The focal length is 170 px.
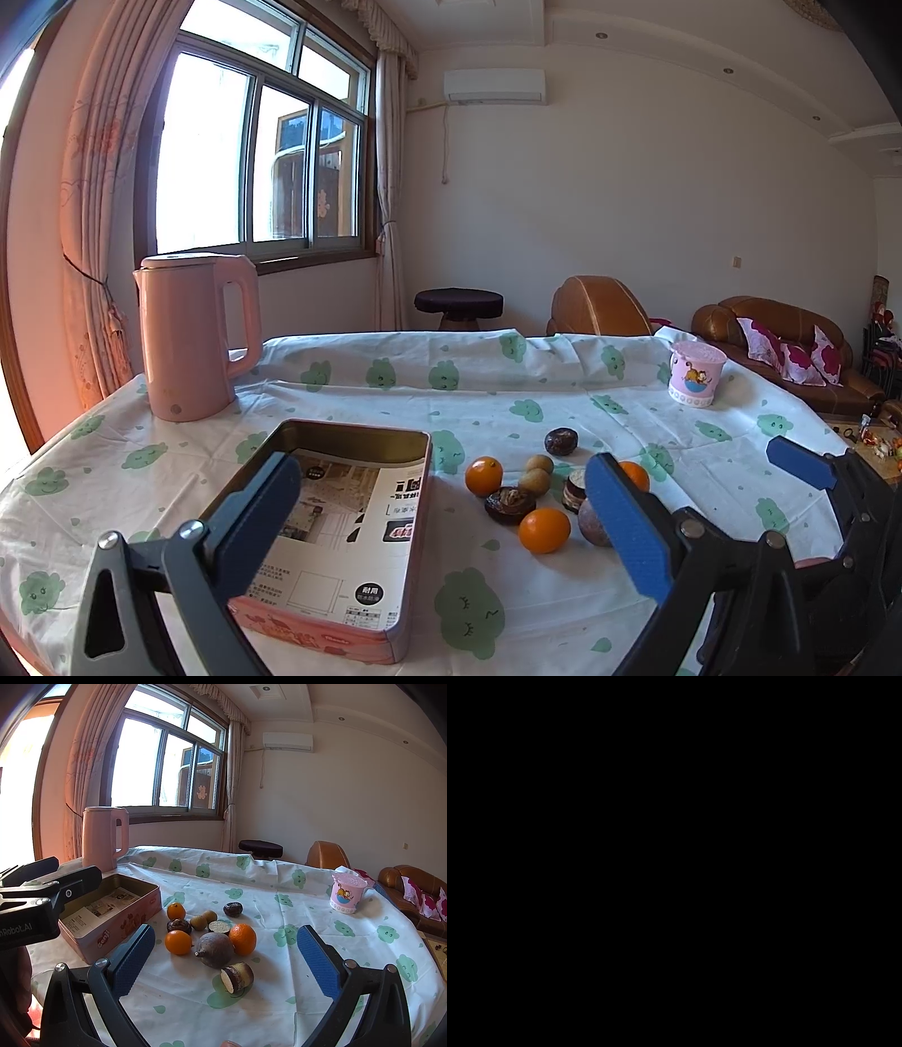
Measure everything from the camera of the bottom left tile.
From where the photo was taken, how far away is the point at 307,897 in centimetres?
42.9

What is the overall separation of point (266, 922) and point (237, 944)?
11.4 centimetres

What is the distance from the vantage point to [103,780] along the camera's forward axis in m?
0.863

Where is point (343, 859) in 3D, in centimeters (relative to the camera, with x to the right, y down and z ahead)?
(96.7, -13.9, 115.7)

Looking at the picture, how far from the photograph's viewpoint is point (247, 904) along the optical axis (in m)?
0.376

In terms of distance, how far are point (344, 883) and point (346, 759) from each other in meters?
2.582

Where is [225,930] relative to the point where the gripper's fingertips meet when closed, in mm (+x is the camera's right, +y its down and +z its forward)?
(-1, 44, 116)

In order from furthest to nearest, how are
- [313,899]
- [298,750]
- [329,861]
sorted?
[298,750]
[329,861]
[313,899]

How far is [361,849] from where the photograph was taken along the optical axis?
6.118 feet

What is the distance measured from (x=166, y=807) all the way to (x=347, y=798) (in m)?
2.369

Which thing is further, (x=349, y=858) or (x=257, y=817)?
(x=257, y=817)

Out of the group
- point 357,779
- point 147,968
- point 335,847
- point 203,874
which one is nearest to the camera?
point 147,968

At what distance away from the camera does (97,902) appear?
30.1 centimetres

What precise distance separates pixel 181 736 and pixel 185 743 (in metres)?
0.127

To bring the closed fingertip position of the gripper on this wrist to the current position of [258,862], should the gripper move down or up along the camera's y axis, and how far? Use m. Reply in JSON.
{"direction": "up", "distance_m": 0.077}

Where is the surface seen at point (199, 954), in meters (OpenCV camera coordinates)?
(-0.032, 0.093, 0.189)

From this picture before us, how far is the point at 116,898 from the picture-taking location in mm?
332

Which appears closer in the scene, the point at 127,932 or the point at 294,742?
the point at 127,932

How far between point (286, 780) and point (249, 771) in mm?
622

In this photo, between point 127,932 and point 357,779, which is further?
point 357,779

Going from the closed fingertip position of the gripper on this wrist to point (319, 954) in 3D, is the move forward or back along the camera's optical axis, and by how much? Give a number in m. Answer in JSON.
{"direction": "back", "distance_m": 0.053}

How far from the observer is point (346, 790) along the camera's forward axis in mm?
1749

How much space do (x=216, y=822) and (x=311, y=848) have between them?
131.5 cm

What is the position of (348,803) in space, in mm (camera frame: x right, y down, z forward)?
(1735, -1031, 1795)

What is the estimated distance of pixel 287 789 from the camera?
7.160ft

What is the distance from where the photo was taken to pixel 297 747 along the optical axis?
1830 mm

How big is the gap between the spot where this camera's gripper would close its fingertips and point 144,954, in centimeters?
6.6
